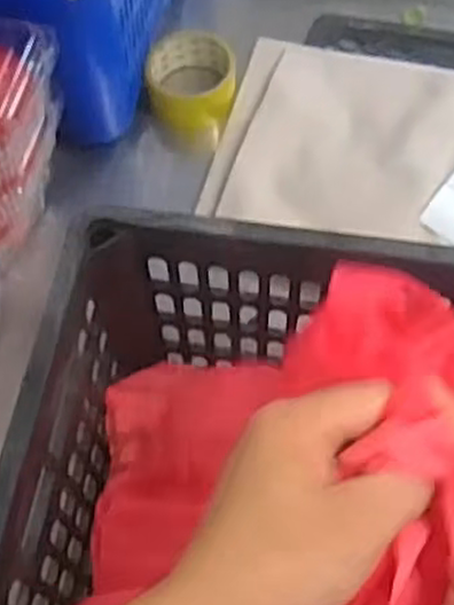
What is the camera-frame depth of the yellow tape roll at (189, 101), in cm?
80.8
